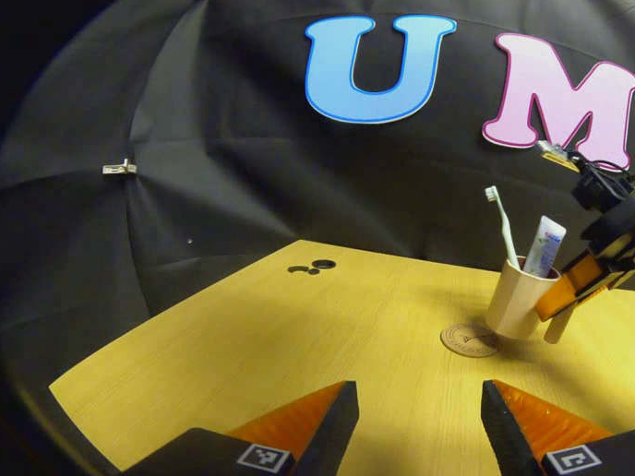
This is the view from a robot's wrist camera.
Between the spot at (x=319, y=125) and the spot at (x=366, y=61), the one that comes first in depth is the spot at (x=366, y=61).
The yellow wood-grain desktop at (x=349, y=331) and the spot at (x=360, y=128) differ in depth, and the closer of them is the yellow wood-grain desktop at (x=349, y=331).
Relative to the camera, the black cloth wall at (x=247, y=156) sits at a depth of 0.69 metres.
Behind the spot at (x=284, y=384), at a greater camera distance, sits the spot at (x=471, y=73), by 0.14 metres.
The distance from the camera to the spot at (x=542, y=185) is 0.47 metres.
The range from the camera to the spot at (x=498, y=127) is 0.47 metres.
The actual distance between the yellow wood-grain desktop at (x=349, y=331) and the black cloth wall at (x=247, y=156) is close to 0.52 metres.
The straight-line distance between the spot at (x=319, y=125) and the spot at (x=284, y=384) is 0.55 metres.
